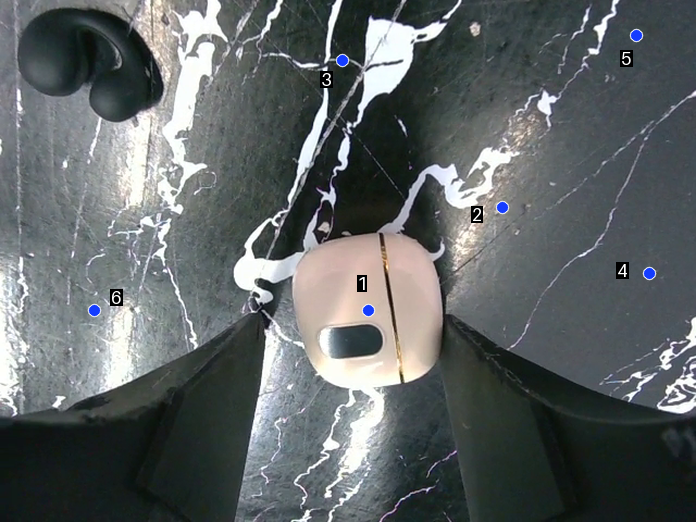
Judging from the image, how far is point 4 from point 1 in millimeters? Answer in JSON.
{"value_mm": 101}
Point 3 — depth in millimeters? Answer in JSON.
{"value_mm": 110}
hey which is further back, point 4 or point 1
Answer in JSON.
{"value": "point 4"}
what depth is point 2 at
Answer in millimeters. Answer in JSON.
{"value_mm": 131}
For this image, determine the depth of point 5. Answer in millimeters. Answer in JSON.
{"value_mm": 107}
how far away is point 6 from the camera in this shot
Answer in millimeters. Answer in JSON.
{"value_mm": 149}
